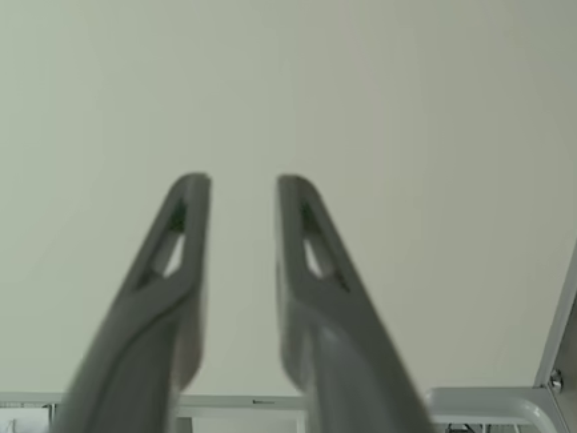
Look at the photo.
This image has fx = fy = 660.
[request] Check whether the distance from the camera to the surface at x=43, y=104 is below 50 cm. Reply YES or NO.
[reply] NO.
